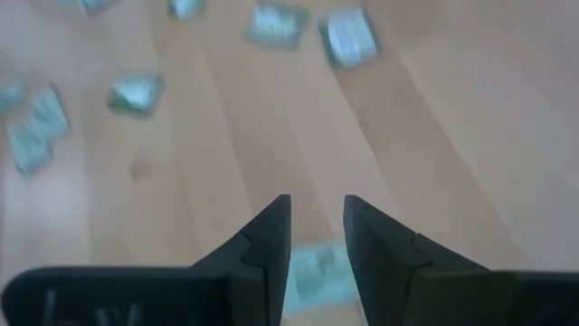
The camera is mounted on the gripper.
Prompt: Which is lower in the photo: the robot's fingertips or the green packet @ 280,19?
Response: The robot's fingertips

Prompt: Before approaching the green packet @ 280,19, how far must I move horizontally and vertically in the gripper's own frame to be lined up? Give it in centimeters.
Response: 2 to the left / 8 up

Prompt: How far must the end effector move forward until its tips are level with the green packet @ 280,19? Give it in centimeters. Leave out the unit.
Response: 18

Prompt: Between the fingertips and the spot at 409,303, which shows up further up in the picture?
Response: The fingertips

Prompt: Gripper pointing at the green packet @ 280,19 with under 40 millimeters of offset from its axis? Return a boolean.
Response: False

